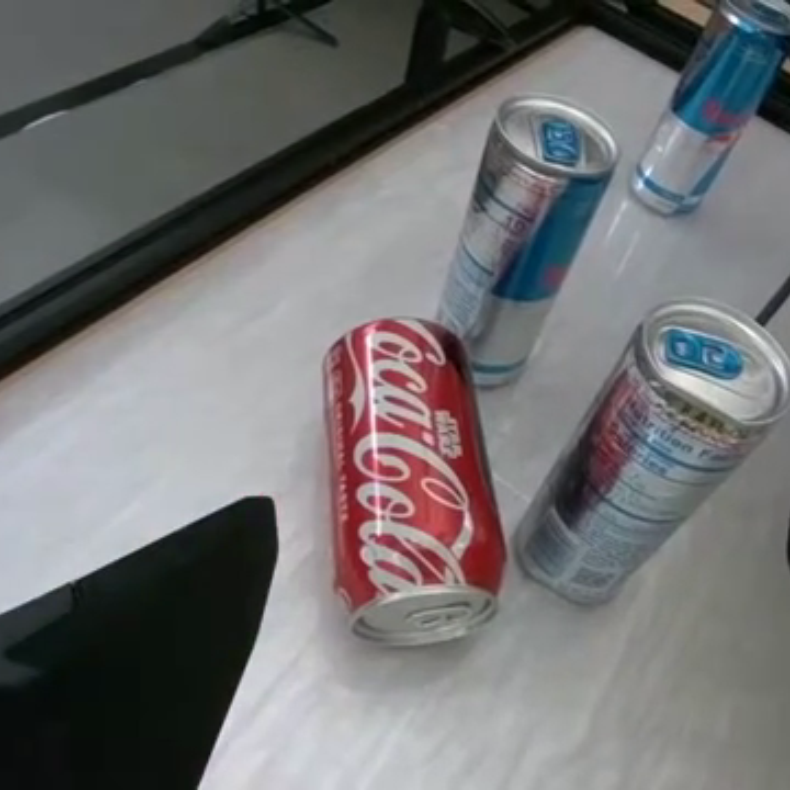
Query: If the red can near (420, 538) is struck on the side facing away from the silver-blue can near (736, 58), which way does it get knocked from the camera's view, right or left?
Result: Right.
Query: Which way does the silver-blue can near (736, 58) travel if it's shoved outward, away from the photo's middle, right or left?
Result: Right.
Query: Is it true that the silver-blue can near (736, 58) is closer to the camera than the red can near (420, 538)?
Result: No.
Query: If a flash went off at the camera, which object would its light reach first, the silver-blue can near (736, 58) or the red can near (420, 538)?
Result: The red can.
